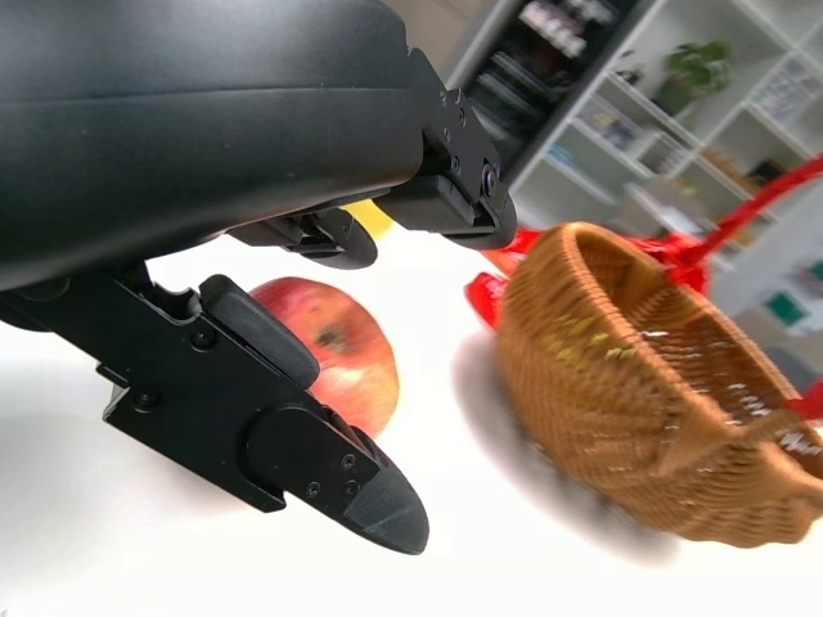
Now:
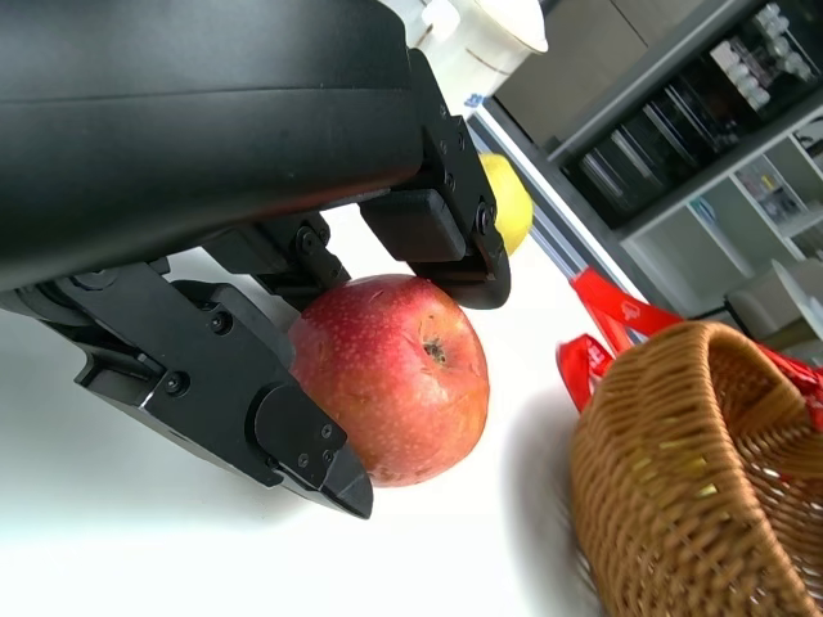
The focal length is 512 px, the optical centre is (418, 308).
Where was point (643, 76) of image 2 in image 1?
[472, 48]
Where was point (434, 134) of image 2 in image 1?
on the gripper
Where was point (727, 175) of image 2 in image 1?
[568, 120]
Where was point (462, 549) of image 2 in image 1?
[437, 459]
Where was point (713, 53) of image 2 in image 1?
[521, 16]
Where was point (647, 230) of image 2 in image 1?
[519, 184]
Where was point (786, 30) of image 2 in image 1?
out of view
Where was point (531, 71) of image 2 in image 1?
hidden
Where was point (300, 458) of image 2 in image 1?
on the gripper
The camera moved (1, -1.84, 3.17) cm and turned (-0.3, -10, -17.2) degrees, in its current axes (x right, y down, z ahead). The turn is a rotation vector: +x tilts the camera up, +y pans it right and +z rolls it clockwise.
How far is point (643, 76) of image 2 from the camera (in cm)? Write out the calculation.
Match in image 1: (472, 48)
Lens distortion: small
Without the rotation = (472, 48) rotated by (0.3, 10, 17.2) degrees = (644, 75)
Shift in x = 644 - 643 = 1 px, too small to triangulate
Depth by eye: about 304.8 cm
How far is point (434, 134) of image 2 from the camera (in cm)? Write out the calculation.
Match in image 1: it moves with the camera, so can't triangulate
Depth by eye: about 11.7 cm
